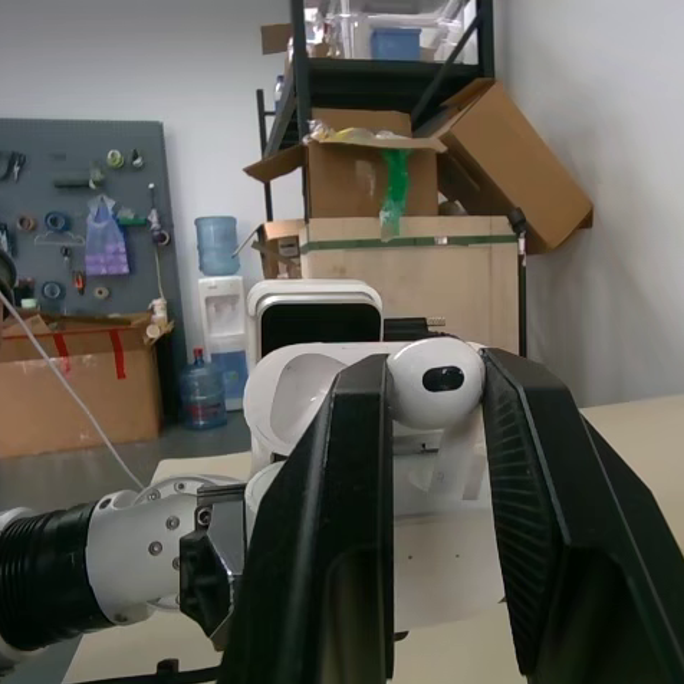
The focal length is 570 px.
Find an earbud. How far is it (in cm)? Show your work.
Location: (437, 372)
Edge pixels: (433, 339), (440, 427)
Span in the image = sqrt((440 - 433)^2 + (427 - 339)^2) = 88 px
Real span: about 1.5 cm
Distance from the camera = focal length * real span / span in the image = 570 * 1.5 / 88 = 9.7 cm
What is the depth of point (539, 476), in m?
0.064
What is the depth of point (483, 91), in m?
1.039
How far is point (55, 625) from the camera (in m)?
0.238
